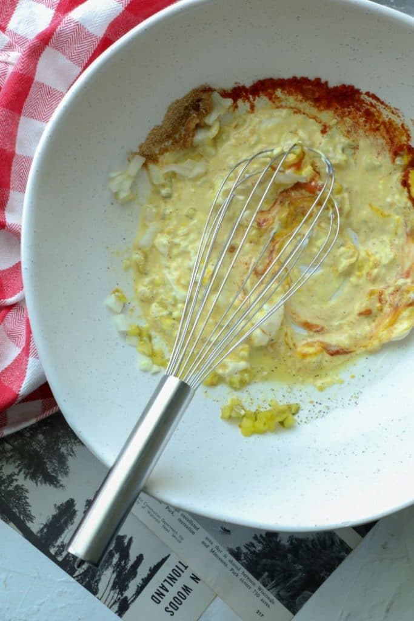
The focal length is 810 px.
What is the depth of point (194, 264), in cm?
43.4
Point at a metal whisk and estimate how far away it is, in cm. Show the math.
Position in the image: (235, 317)
Edges: (80, 557), (313, 150)
Span in the image = √((313 - 80)² + (557 - 150)²) = 469 px
True span ≈ 25.4 cm
Depth = focal length · true span / span in the image = 810 · 25.4 / 469 = 43.9 cm
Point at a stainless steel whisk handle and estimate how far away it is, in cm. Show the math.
Position in the image: (130, 470)
Edges: (82, 560), (180, 381)
Span in the image = √((180 - 82)² + (560 - 381)²) = 204 px
True span ≈ 9.3 cm
Depth = focal length · true span / span in the image = 810 · 9.3 / 204 = 36.9 cm
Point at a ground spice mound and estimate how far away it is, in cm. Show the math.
Position in the image: (178, 124)
Edges: (145, 158), (211, 88)
Span in the image = √((211 - 145)² + (158 - 88)²) = 96 px
True span ≈ 5.2 cm
Depth = focal length · true span / span in the image = 810 · 5.2 / 96 = 43.9 cm
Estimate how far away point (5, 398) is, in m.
0.44
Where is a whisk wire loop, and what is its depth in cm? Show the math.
Position in the image: (267, 285)
Edges: (183, 380), (311, 149)
Span in the image = √((311 - 183)² + (380 - 149)²) = 264 px
True span ≈ 14.3 cm
Depth = focal length · true span / span in the image = 810 · 14.3 / 264 = 43.9 cm
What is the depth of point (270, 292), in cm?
44.7
